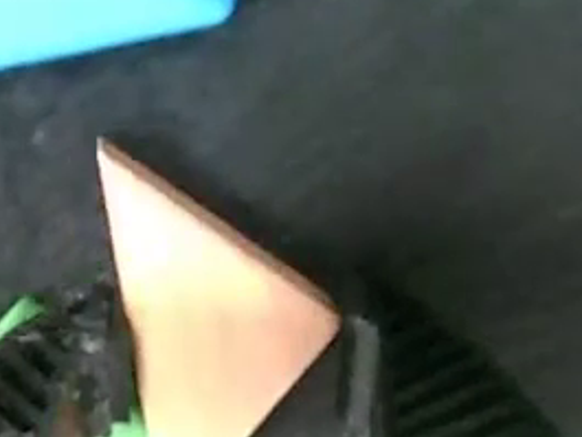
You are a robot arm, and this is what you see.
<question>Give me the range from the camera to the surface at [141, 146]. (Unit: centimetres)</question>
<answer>11.2 centimetres.</answer>
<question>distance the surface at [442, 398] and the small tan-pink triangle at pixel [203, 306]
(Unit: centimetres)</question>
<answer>3.1 centimetres.</answer>
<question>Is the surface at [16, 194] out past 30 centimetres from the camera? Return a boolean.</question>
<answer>False</answer>
